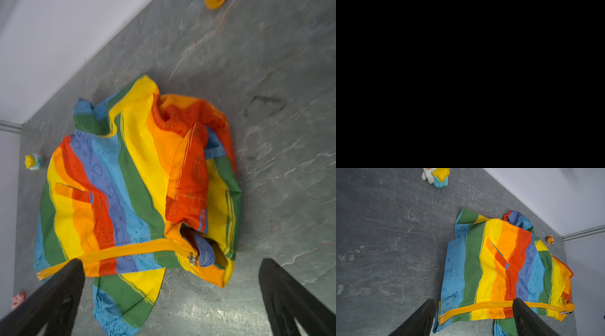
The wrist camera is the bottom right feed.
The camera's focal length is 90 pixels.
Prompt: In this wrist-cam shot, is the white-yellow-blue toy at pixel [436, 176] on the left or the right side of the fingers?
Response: left

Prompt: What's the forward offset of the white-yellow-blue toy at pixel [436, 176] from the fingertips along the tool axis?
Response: about 0.217m

